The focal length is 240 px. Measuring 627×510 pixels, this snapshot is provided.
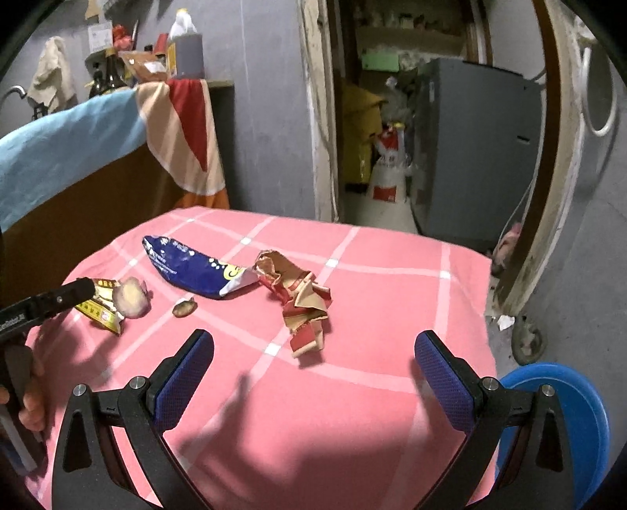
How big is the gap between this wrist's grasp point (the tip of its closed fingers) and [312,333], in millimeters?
10

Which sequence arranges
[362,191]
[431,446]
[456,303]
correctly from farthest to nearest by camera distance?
[362,191] > [456,303] > [431,446]

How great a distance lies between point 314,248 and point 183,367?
19.0 cm

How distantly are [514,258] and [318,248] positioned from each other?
2.705ft

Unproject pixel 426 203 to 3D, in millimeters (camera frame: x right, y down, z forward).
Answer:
(507, -256, 949)

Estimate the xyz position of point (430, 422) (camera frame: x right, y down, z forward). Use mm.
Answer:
(62, 83, 93)

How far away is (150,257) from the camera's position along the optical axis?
21.8cm

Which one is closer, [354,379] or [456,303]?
[354,379]

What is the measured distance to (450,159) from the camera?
0.749 metres

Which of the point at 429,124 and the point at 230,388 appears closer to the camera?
the point at 230,388

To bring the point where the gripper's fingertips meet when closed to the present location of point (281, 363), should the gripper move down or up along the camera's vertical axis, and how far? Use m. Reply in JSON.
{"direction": "down", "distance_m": 0.031}

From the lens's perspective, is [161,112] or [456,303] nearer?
[456,303]

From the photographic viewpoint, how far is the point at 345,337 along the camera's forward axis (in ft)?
0.523

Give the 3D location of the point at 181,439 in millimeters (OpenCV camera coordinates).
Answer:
(-77, 106, 99)

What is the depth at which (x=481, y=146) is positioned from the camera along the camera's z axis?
0.674m

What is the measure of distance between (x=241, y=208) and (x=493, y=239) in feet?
3.525

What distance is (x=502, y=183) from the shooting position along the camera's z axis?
0.720 meters

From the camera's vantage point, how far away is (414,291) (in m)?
0.175

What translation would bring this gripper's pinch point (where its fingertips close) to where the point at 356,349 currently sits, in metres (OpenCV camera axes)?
(0.028, 0.021, 0.019)

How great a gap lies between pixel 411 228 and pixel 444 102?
0.696 meters

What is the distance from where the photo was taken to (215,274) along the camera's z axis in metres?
0.220

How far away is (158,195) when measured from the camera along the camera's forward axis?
387 mm

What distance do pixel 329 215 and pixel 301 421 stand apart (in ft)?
2.036

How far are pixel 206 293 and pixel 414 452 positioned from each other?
0.654 feet

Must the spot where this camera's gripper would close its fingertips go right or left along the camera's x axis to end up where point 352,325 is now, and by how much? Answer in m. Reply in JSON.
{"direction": "right", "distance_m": 0.028}

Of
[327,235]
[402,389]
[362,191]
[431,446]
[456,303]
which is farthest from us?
[362,191]

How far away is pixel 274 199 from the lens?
2.274 ft
